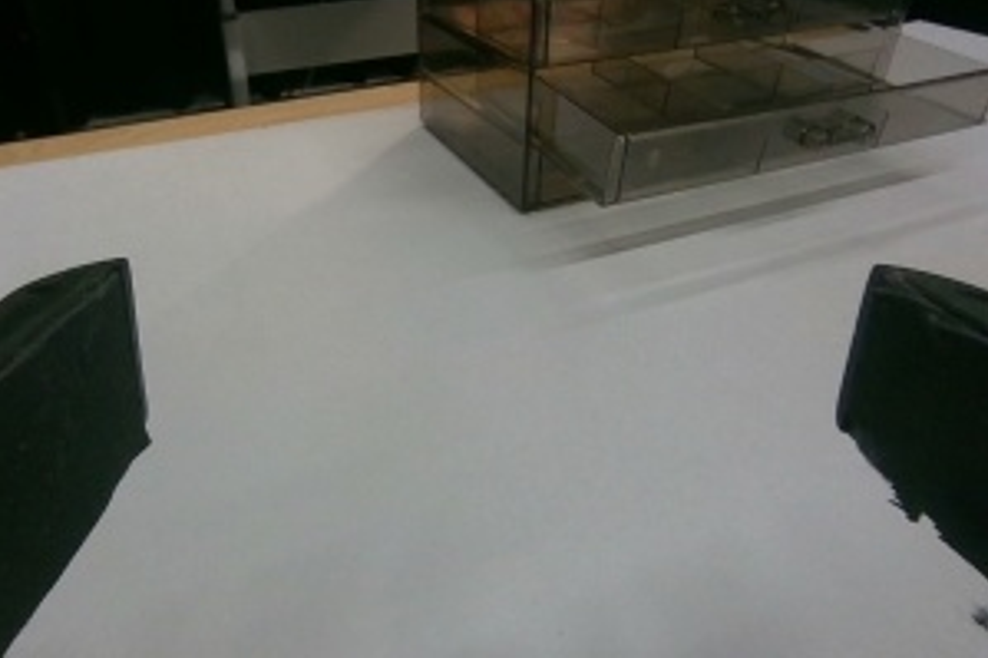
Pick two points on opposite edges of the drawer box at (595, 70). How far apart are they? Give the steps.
Real size ≈ 27.4 cm
Endpoints: (422, 84), (913, 46)
Size in pixels = √((913 - 422)² + (84 - 46)²) = 492 px
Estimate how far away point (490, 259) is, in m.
0.325
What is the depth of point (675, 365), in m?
0.261
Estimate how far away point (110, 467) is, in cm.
8.0
